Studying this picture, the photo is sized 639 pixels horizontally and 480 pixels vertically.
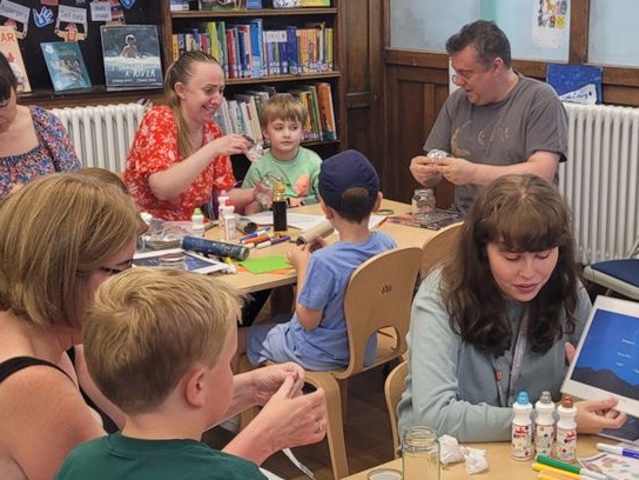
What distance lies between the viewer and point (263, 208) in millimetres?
4439

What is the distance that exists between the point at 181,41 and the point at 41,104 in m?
0.83

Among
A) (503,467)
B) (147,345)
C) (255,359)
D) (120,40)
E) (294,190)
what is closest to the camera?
(147,345)

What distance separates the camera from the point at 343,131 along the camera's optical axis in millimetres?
6206

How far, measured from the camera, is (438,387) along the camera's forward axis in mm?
2128

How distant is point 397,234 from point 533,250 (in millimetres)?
1877

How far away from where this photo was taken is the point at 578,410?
2.01 m

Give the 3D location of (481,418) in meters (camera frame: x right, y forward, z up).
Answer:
(0.33, 2.04, -0.36)

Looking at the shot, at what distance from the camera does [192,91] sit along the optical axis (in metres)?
4.33

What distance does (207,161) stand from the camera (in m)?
4.25

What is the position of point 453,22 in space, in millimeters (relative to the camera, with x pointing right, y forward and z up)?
(776, 5932, 1240)

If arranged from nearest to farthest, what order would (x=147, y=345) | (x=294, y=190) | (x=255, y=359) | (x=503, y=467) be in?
(x=147, y=345), (x=503, y=467), (x=255, y=359), (x=294, y=190)

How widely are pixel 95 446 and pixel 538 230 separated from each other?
105 centimetres

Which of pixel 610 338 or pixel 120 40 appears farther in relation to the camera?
pixel 120 40

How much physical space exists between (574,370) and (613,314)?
144mm

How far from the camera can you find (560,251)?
2.21 metres

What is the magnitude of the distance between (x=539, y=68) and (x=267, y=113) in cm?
164

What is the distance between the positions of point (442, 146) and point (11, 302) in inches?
116

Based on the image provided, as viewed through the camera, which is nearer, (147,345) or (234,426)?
(147,345)

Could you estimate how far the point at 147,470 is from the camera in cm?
141

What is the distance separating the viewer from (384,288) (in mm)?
3240

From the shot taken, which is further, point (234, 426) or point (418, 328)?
point (234, 426)

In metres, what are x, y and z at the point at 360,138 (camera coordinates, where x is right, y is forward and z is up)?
(0.26, 6.40, 0.62)
